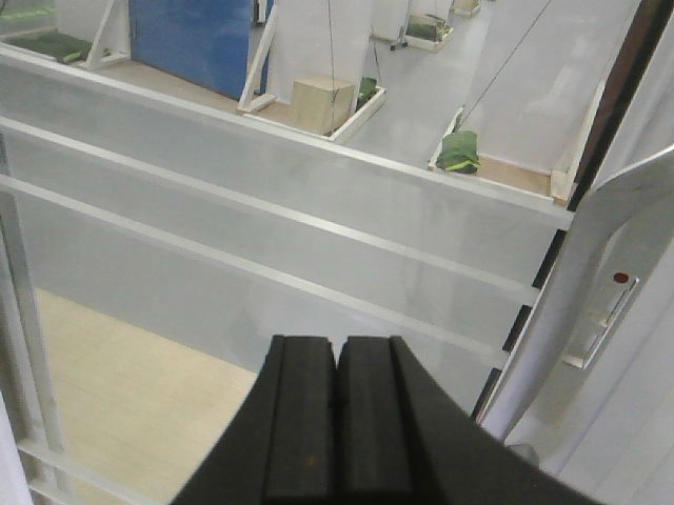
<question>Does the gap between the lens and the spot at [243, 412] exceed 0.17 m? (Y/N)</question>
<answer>N</answer>
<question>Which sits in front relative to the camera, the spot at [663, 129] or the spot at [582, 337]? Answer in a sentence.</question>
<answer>In the depth comparison of the spot at [663, 129] and the spot at [582, 337], the closer one is the spot at [663, 129].</answer>
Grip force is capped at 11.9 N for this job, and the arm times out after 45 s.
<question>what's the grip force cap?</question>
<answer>The grip force is capped at 11.9 N.</answer>
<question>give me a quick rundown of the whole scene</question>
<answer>Dark gripper fingers are at the bottom centre, in front of a pale structure with long white horizontal rails. Behind the rails are a blue panel, a tan box and some green bundles. On the right is a curved pale grey piece, with a small red dot near it.</answer>
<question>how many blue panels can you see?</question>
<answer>Just one.</answer>
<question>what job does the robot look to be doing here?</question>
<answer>The gripper is facing a pale structure with white rails, possibly to reach in, but the exact task isn't clear.</answer>
